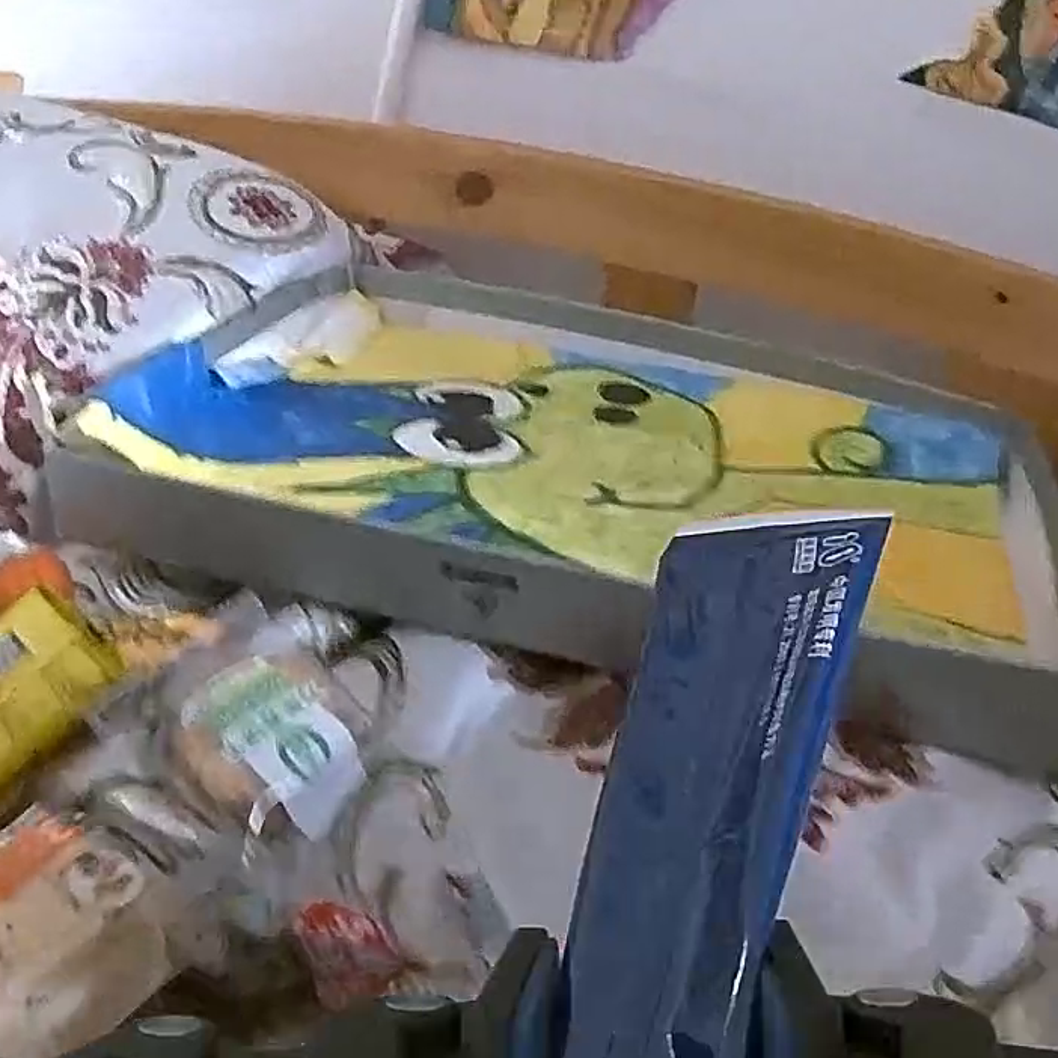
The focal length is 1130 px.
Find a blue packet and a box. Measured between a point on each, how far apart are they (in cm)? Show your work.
Blue packet: at (760, 606), depth ~ 17.2 cm
Box: at (484, 463), depth ~ 44.9 cm
Difference across the image ~ 11.5 cm
Depth difference = 44.9 - 17.2 = 27.7 cm
Total distance = sqrt(difference across the image**2 + depth difference**2) = sqrt(11.5**2 + 27.7**2) = 30.0 cm
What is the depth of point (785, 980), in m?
0.116
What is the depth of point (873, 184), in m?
0.588
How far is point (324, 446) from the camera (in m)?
0.442
